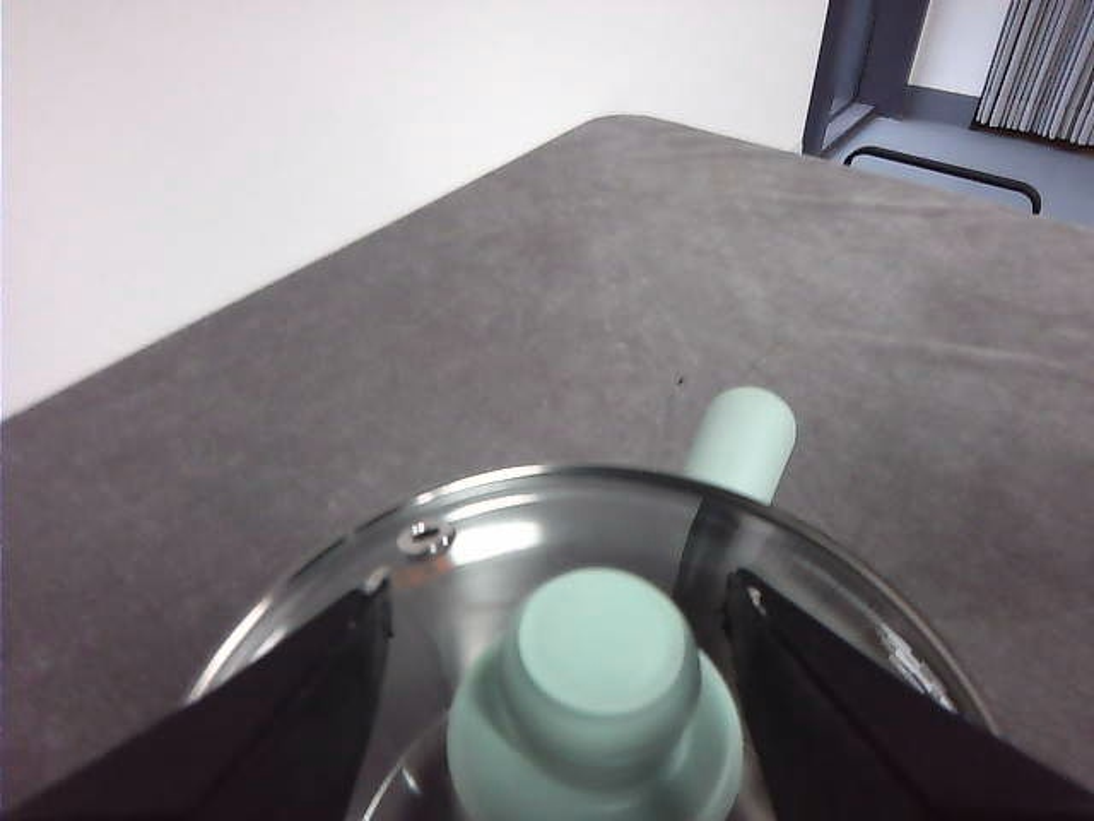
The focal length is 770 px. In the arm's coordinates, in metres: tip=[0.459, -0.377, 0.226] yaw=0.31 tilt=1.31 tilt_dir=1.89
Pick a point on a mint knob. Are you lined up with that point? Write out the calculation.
Mint knob: at (592, 659)
Spot straight below the gripper: (566, 604)
Gap right in the image ≈ 0.003 m
Gap up in the image ≈ -0.009 m
Image right, in the arm's axes = (cos(yaw), sin(yaw)) = (cos(0.31), sin(0.31)) = (0.952, 0.305)
Image up, in the arm's axes = (-sin(yaw), cos(yaw)) = (-0.305, 0.952)
Move = gap right * image right + gap up * image up = 0.003 * (0.952, 0.305) + (-0.009) * (-0.305, 0.952) = (0.006, -0.008) m
Goal = tip + move = (0.459, -0.377) + (0.006, -0.008) = (0.465, -0.385) m
Distance to move = sqrt(0.006^2 + (-0.008)^2) = 0.010 m
Lined up (within 0.02 m)? 0.010 < 0.02, so yes
